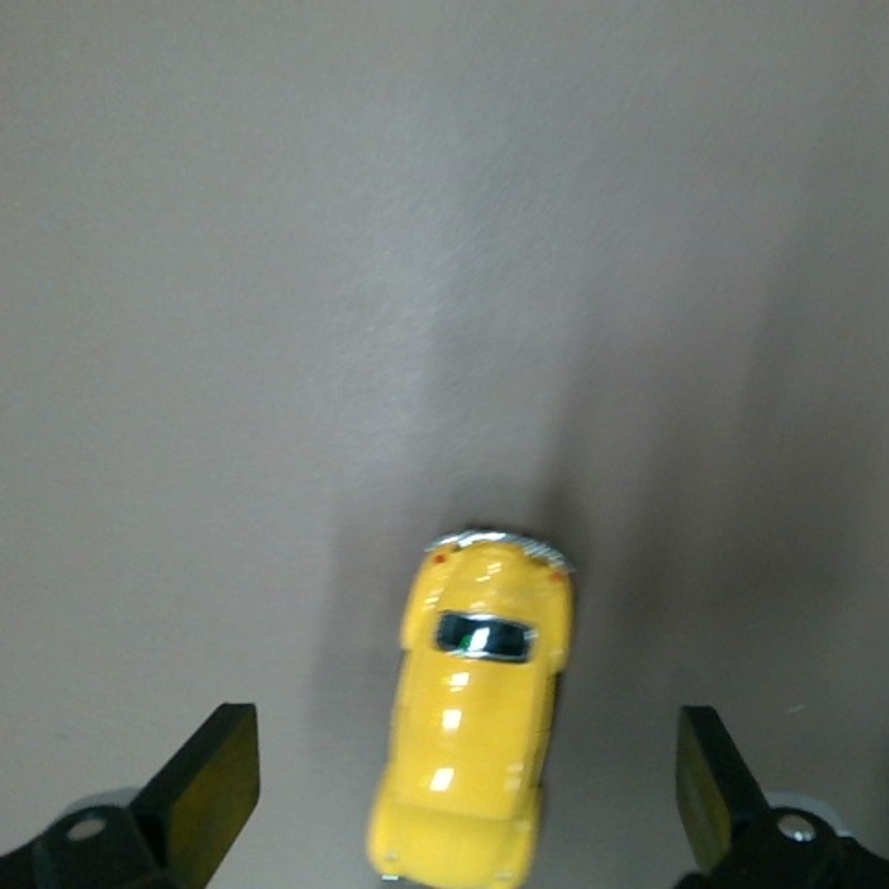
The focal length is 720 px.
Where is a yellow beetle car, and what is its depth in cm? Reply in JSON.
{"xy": [486, 621], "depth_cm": 18.8}
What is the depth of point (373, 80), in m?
0.201
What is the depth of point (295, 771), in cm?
22.3
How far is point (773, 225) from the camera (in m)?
0.201
